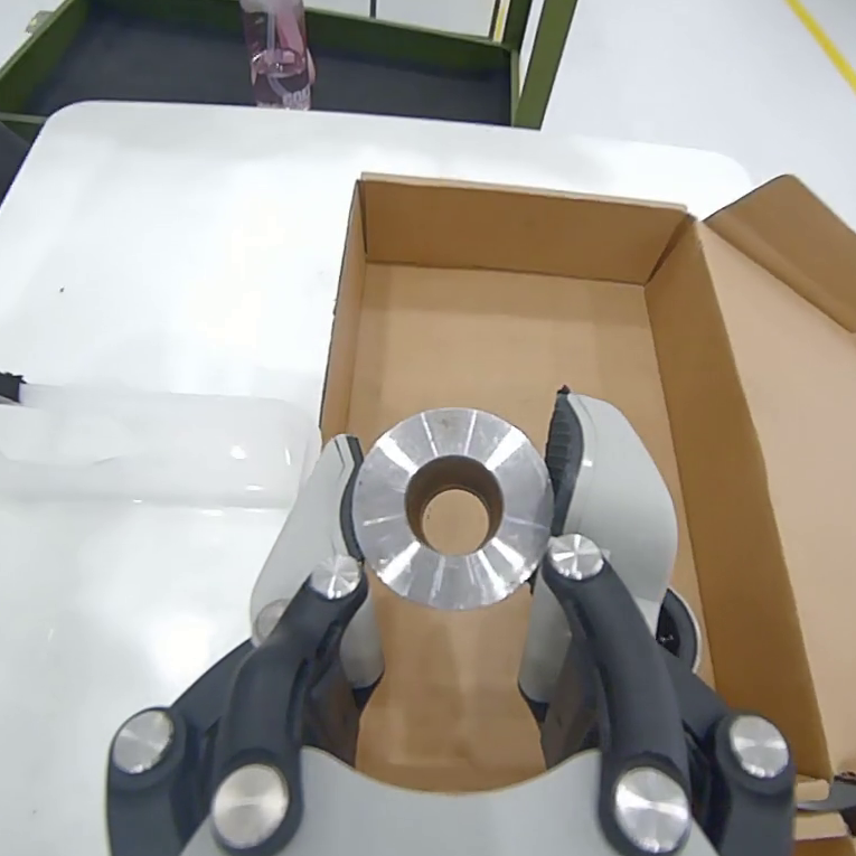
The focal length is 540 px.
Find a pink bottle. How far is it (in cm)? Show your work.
Pixel: (275, 16)
Endpoints: (242, 17), (305, 8)
Size in pixels = √((305 − 242)² + (17 − 8)²) = 64 px
Physical size ≈ 7.7 cm
Distance = focal length × physical size / size in pixels = 540 × 7.7 / 64 = 65.0 cm
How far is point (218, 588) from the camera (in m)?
0.274
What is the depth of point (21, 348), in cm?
32.1
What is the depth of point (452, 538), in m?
0.295
